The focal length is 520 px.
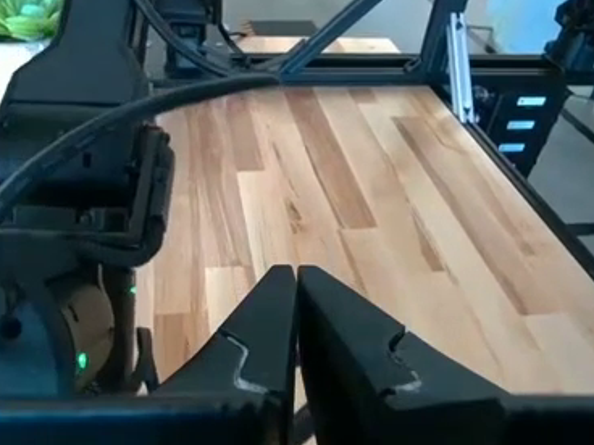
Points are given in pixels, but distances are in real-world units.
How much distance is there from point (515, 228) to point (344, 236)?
0.18m

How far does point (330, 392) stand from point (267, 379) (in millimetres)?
23

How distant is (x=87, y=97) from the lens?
0.715 ft

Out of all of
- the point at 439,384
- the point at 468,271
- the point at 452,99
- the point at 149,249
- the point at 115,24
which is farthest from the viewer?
the point at 452,99

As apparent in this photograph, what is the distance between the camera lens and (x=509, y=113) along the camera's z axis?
2.806 feet

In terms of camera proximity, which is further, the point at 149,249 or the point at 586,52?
the point at 586,52

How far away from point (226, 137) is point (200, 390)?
593 mm

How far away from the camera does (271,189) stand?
56.6 cm

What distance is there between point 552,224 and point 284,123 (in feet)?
1.08

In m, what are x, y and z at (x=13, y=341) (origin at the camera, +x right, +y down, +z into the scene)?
(-0.083, 0.035, 0.149)

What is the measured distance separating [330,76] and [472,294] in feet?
1.34

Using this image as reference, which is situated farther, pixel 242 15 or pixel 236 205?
pixel 242 15

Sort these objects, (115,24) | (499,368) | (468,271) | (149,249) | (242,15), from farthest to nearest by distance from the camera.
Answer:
(242,15) → (468,271) → (499,368) → (115,24) → (149,249)

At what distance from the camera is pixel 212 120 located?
664mm

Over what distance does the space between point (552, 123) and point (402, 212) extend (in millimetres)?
468

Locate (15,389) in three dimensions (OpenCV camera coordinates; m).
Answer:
(-0.083, 0.049, 0.149)

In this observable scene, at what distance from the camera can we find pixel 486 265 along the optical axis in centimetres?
51.2

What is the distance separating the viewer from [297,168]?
1.972 ft

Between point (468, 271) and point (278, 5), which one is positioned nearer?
point (468, 271)

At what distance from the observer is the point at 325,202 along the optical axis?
0.56 metres

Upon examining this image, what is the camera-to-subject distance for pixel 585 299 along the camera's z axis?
1.620 ft

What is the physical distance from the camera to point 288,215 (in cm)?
53.6

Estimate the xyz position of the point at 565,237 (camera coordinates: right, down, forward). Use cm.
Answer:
(27.5, 1.5, 55.8)
